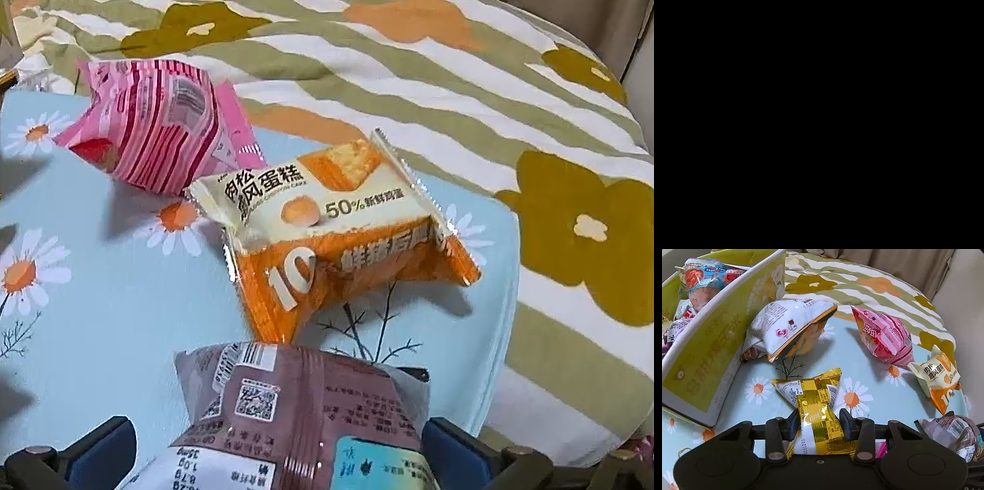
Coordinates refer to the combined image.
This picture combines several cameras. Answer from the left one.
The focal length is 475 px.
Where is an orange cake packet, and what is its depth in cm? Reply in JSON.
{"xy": [332, 238], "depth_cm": 18.7}
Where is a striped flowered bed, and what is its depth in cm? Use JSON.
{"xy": [396, 79], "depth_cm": 66.3}
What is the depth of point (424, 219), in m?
0.196
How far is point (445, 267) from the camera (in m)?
0.210
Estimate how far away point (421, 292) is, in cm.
23.8
